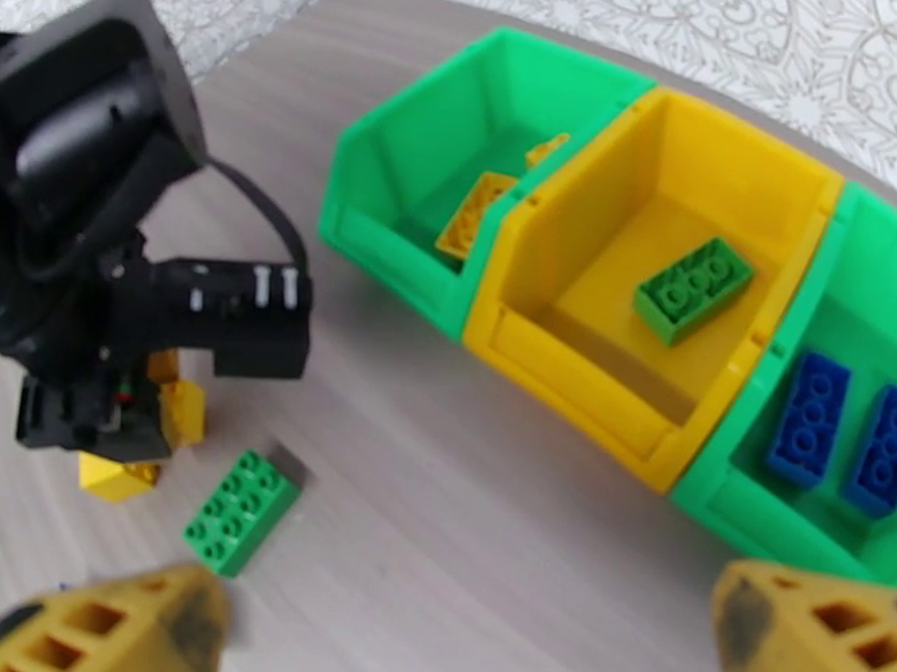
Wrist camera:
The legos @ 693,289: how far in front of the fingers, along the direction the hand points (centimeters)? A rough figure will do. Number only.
20

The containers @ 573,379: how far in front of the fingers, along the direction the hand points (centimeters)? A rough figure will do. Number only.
15

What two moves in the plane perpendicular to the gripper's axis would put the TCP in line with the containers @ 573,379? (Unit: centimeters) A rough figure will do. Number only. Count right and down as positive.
+4, +5

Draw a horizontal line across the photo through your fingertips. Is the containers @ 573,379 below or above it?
above

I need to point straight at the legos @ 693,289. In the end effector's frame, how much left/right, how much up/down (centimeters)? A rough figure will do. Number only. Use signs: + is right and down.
+11, +3

